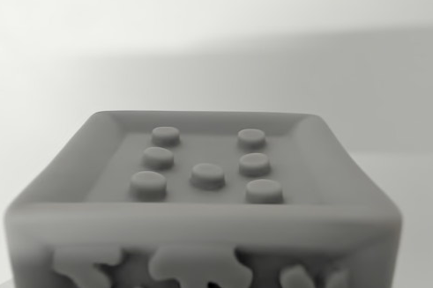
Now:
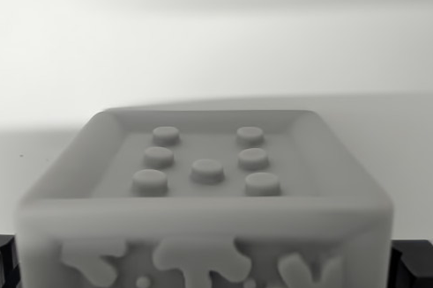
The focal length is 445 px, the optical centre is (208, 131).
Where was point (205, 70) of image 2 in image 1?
[204, 38]
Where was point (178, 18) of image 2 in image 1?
[190, 10]
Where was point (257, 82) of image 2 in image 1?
[231, 44]
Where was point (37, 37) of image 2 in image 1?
[116, 20]
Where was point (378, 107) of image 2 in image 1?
[296, 58]
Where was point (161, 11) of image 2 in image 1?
[181, 7]
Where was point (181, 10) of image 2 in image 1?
[191, 6]
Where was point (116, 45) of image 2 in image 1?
[157, 24]
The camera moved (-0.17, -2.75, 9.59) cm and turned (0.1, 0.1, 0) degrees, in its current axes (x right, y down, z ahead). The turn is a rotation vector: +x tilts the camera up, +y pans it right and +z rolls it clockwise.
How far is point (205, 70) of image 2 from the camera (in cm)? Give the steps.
Match in image 1: (204, 38)
Lens distortion: small
With the camera's turn undone = (204, 38) rotated by (-0.1, -0.1, 0) degrees = (203, 39)
Parallax in y = 39 - 70 = -31 px
Pixels from centre = 39 - 131 = -92 px
Depth = (focal length * move down - pixels from centre * move ahead) / parallax = (445 * (-2.75) - (-92) * 9.59) / (-31) = (-1223.75 - (-882.28)) / (-31) = -341.47 / (-31) = 11.0 cm
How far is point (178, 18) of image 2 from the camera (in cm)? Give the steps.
Match in image 1: (190, 10)
Lens distortion: small
With the camera's turn undone = (190, 10) rotated by (-0.1, -0.1, 0) degrees = (189, 11)
Parallax in x = 189 - 178 = 11 px
Pixels from centre = 189 - 208 = -19 px
Depth = (focal length * move right - pixels from centre * move ahead) / parallax = (445 * (-0.17) - (-19) * 9.59) / 11 = (-75.65 - (-182.21)) / 11 = 106.56 / 11 = 9.7 cm
